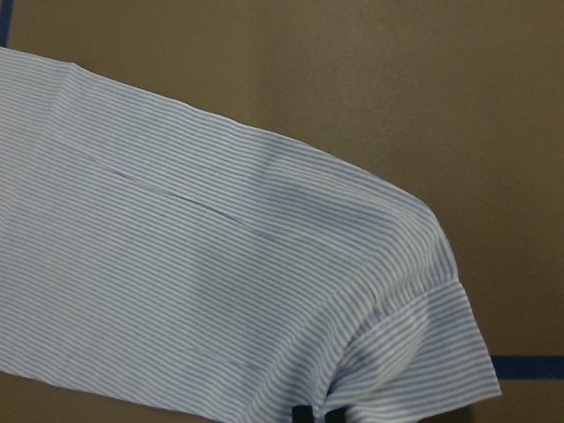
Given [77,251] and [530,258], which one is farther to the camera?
[77,251]

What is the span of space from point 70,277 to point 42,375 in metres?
0.053

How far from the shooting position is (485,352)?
0.170 m

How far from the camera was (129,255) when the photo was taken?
0.222 meters

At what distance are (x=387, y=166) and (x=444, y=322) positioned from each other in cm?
8.0

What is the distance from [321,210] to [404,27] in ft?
0.368

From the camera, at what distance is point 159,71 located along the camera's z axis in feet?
0.803

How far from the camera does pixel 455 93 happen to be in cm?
21.1

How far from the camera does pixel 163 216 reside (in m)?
0.224

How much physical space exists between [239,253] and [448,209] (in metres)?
0.107

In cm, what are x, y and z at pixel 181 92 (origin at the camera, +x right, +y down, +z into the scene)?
(-5.9, -6.9, 23.9)

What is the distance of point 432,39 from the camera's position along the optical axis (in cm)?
22.0

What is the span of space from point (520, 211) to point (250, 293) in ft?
0.448

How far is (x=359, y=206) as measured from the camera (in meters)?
0.203

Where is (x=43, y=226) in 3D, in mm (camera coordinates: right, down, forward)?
(-138, 10, 235)

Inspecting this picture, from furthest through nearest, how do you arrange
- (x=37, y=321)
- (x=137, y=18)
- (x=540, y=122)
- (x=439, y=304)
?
(x=137, y=18)
(x=37, y=321)
(x=540, y=122)
(x=439, y=304)

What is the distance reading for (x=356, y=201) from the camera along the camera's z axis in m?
0.205

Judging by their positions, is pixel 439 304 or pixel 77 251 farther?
pixel 77 251

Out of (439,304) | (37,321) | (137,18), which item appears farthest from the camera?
(137,18)

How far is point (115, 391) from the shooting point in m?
0.207

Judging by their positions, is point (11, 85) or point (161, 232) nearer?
point (161, 232)

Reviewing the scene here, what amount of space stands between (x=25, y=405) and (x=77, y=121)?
16.1cm

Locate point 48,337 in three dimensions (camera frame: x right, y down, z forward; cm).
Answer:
(-12.7, 6.9, 22.0)
